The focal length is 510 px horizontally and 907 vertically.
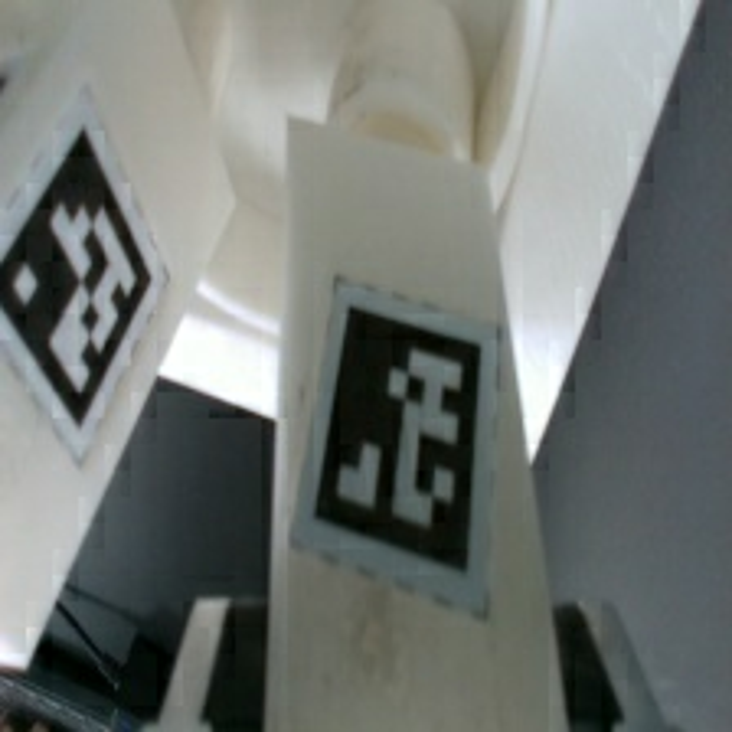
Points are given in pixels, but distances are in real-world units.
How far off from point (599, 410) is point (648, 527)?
4.5cm

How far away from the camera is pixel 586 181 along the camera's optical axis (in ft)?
0.321

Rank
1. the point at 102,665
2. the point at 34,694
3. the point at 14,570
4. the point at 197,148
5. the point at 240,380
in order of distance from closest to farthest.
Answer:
1. the point at 14,570
2. the point at 197,148
3. the point at 240,380
4. the point at 102,665
5. the point at 34,694

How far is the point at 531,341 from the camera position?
121mm

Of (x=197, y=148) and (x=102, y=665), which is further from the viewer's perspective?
(x=102, y=665)

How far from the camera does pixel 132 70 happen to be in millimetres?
93

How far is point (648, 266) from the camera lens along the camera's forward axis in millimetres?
140

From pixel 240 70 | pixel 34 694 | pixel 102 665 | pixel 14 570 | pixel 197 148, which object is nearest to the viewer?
pixel 14 570

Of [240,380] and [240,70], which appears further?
[240,380]

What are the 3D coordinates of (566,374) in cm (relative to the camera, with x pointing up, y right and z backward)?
(-0.3, 6.2, -16.5)

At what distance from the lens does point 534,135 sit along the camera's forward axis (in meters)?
0.096

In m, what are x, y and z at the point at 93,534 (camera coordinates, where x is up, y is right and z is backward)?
(-0.058, -0.163, -0.304)

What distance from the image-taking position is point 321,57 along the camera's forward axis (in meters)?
0.122

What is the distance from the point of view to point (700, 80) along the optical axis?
0.376 feet

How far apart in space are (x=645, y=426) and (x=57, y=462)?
0.164 meters

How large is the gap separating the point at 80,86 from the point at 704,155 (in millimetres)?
132

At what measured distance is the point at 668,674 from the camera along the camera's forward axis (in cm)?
24.1

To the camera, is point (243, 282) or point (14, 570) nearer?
point (14, 570)

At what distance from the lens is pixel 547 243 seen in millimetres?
107

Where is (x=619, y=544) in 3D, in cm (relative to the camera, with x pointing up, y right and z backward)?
(-4.0, 9.7, -20.2)

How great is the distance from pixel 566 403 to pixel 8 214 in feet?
0.502

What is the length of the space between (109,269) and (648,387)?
0.150 meters

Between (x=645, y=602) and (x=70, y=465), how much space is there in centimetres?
21.6
